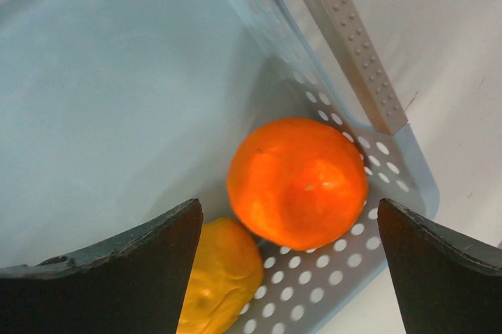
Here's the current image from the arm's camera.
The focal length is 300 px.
Euclidean distance, fingertips → the toy orange at column 297, row 184? Answer in a sentence.

The gap is 0.6 inches.

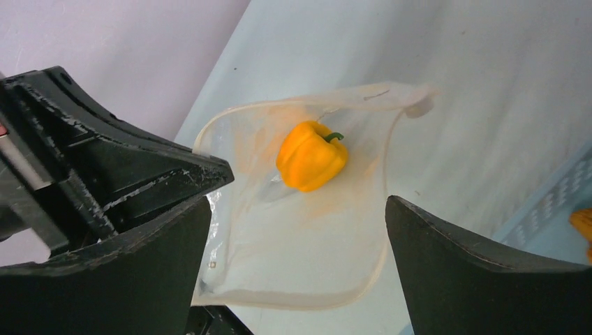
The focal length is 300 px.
Euclidean distance, fingertips → the light blue basket at column 537, row 232? Answer in a sentence.

The gap is 9.3 inches.

